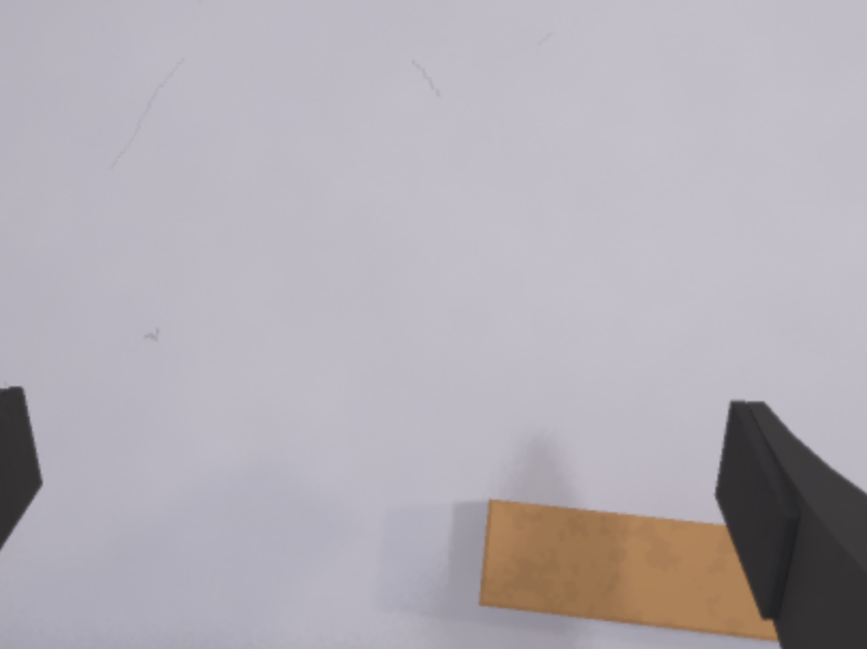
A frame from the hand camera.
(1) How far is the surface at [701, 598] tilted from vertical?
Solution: 90°.
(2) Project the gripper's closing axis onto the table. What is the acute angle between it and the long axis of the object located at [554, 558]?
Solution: 5°.
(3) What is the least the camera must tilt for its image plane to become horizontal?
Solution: 13°.
